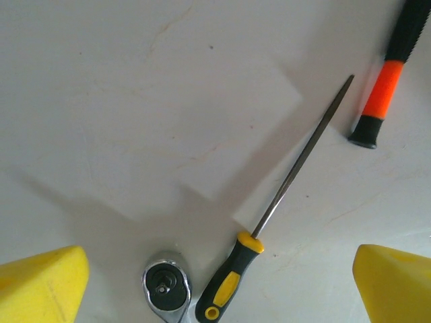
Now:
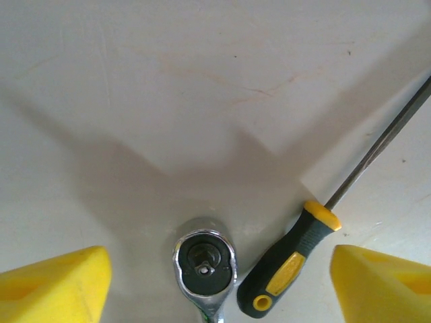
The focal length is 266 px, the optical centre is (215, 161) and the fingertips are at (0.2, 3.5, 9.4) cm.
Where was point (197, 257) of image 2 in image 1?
[159, 281]
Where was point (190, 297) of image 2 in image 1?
[157, 312]
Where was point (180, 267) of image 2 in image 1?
[148, 290]
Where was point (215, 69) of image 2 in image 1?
[160, 147]
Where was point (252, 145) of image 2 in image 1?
[193, 195]
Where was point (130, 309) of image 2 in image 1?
out of view
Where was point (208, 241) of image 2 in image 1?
[166, 269]
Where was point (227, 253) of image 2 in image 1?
[181, 276]
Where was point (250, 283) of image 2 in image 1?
[203, 299]
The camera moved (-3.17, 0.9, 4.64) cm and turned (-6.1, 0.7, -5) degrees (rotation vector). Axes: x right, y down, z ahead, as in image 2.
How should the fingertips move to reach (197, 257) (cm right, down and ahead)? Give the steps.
Same point in image 1: (159, 281)
Lens distortion: small
Without the rotation = (159, 281) rotated by (6.1, -0.7, 5) degrees = (149, 243)
Parallax in x = 149 − 197 = -48 px
Pixels from centre = 149 − 215 = -66 px
Depth = (focal length × move right − pixels from centre × move ahead) ÷ parallax = (266 × (-3.17) − (-66) × 4.64) ÷ (-48) = (-843.22 − (-306.24)) ÷ (-48) = -536.98 ÷ (-48) = 11.2 cm
Right of the camera = (x − centre x) × depth ÷ focal length = (197 − 215) × 11.2 ÷ 266 = -0.8 cm
Down from the camera = (y − centre y) × depth ÷ focal length = (257 − 161) × 11.2 ÷ 266 = 4.0 cm
From the fingertips = (right, down, depth) − fingertips = (-0.8, 4.0, 11.2) − (0.2, 3.5, 9.4) = (-1.0, 0.5, 1.8) cm
Would closing now pinch that exact spot? maybe
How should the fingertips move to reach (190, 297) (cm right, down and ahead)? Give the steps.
Same point in image 1: (157, 312)
Lens distortion: small
Without the rotation = (157, 312) rotated by (6.1, -0.7, 5) degrees = (145, 272)
Parallax in x = 145 − 190 = -45 px
Pixels from centre = 145 − 215 = -70 px
Depth = (focal length × move right − pixels from centre × move ahead) ÷ parallax = (266 × (-3.17) − (-70) × 4.64) ÷ (-45) = (-843.22 − (-324.8)) ÷ (-45) = -518.42 ÷ (-45) = 11.5 cm
Right of the camera = (x − centre x) × depth ÷ focal length = (190 − 215) × 11.5 ÷ 266 = -1.1 cm
Down from the camera = (y − centre y) × depth ÷ focal length = (297 − 161) × 11.5 ÷ 266 = 5.9 cm
From the fingertips = (right, down, depth) − fingertips = (-1.1, 5.9, 11.5) − (0.2, 3.5, 9.4) = (-1.3, 2.4, 2.1) cm
Would closing now pinch that exact spot? no
